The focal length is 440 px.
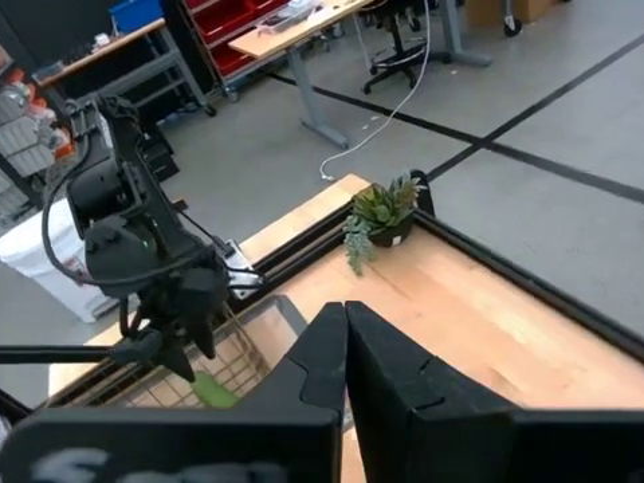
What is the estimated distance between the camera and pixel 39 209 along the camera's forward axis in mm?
2300

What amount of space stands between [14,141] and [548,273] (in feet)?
8.339

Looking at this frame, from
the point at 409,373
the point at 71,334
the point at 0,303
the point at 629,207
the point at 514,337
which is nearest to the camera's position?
the point at 409,373

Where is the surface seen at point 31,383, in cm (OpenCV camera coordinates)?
(-136.9, 66.7, 194.7)

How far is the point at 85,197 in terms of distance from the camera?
454 millimetres

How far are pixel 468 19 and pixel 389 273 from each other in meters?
3.602

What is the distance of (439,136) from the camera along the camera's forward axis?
255.0 centimetres

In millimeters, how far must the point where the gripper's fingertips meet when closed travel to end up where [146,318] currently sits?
444

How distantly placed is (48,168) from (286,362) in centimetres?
286.1

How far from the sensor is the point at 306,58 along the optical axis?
4502mm

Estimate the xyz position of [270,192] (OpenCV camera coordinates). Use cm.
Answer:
(-33.1, -30.9, 273.0)

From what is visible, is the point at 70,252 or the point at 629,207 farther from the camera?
the point at 70,252

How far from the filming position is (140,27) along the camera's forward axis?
3.618m

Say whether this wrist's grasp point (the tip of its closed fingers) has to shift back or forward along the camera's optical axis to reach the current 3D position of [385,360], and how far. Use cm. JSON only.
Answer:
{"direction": "back", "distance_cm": 3.7}

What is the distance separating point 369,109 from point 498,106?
0.898 metres

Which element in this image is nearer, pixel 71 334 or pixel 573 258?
pixel 573 258

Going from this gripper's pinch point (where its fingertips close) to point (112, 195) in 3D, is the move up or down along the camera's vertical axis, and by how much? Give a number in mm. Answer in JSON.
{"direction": "up", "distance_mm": 69}

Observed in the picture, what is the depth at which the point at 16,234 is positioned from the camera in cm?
203.1

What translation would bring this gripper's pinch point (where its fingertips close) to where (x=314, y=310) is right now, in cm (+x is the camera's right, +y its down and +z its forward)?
(-1.8, 9.3, 59.2)

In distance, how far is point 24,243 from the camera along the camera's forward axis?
6.391ft

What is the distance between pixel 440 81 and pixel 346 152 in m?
0.914

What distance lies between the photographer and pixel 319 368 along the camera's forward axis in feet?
0.226

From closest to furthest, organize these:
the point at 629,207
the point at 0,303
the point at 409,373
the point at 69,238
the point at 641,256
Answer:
the point at 409,373
the point at 641,256
the point at 629,207
the point at 69,238
the point at 0,303

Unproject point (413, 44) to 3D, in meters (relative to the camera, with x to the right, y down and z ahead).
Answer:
(0.694, -1.497, 3.335)

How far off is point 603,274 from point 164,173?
2969 millimetres

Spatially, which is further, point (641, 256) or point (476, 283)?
point (641, 256)

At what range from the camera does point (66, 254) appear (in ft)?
6.659
